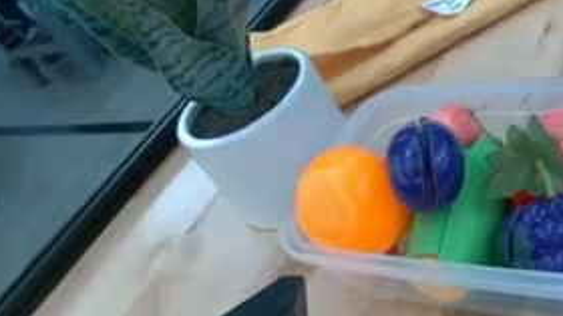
For this image, determine the depth of point 107,302.
A. 12.5 inches
B. 18.1 inches
C. 26.4 inches
B
From the camera's point of view, is point 264,192 more than 30 inches away?
A. No
B. Yes
A
Tell me the distance from the viewpoint to point 83,190.
A. 72.9 inches
B. 109.4 inches
B
the depth at point 362,51?
A. 52.5 inches
B. 20.0 inches
C. 12.4 inches
D. 32.4 inches
B
Straight-line distance, point 509,37 to point 264,192?
A. 8.1 inches
B. 15.8 inches
C. 30.5 inches
A
Quick one: depth of point 29,37?
A. 302.0 inches
B. 151.3 inches
B
